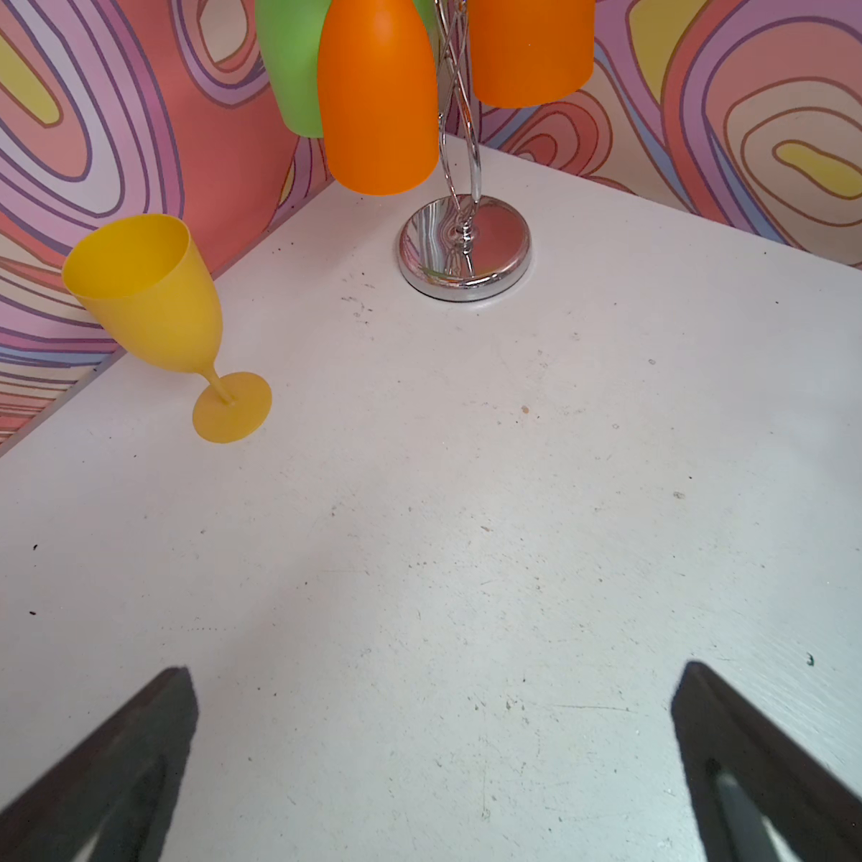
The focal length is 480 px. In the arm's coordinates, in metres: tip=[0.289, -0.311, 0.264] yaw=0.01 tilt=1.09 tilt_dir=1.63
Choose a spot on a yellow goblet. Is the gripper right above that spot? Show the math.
Yellow goblet: at (136, 274)
Going straight down, the gripper lands at: (457, 764)
Gap right in the picture ≈ -0.219 m
Gap up in the picture ≈ 0.279 m
Picture right, in the arm's axes = (cos(yaw), sin(yaw)) = (cos(0.01), sin(0.01)) = (1.000, 0.010)
Picture up, in the arm's axes = (-sin(yaw), cos(yaw)) = (-0.010, 1.000)
Move = gap right * picture right + gap up * picture up = -0.219 * (1.000, 0.010) + 0.279 * (-0.010, 1.000) = (-0.222, 0.277) m
Target = tip + move = (0.289, -0.311) + (-0.222, 0.277) = (0.067, -0.034) m
Length of the move = sqrt((-0.222)^2 + 0.277^2) = 0.355 m
Lined up (within 0.02 m)? 0.355 >= 0.02, so no
